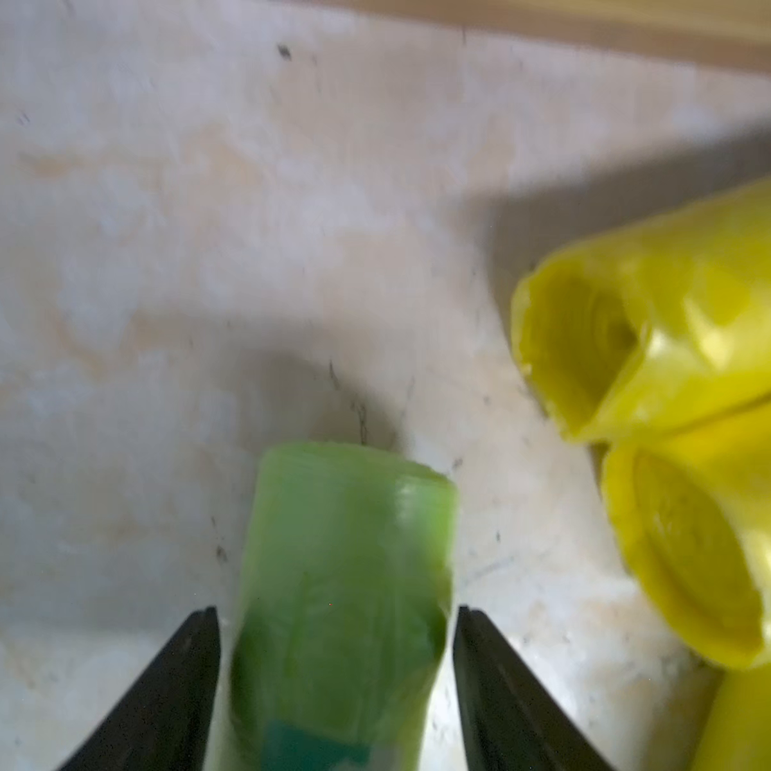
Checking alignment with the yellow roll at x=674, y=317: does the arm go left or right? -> Right, as far as I can tell.
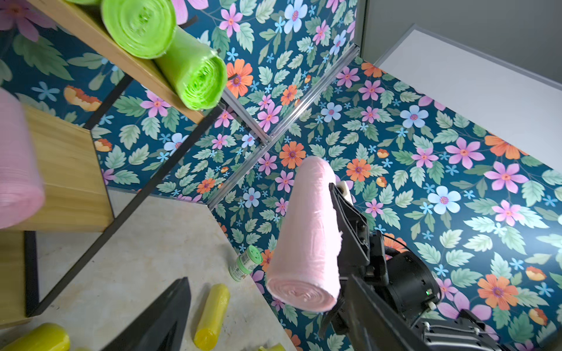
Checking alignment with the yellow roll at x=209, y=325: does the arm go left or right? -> Left, as far as I can tell.
